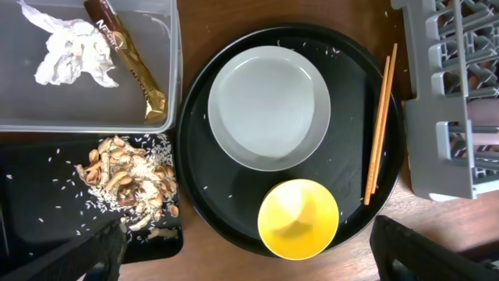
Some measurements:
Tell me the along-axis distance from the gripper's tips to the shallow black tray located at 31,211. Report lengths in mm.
Approx. 213 mm
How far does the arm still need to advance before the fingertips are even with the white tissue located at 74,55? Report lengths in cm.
Approx. 26.4 cm
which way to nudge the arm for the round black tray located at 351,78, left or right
Right
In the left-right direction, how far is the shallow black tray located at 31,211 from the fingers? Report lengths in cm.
Left by 32.0 cm
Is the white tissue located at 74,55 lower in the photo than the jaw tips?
No
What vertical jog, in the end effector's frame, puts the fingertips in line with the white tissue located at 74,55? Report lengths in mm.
Up by 30 mm
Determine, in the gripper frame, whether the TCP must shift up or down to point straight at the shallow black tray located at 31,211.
Down
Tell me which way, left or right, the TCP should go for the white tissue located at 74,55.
Left
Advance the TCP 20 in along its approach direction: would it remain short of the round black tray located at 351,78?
No
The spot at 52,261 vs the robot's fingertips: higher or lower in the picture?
Lower
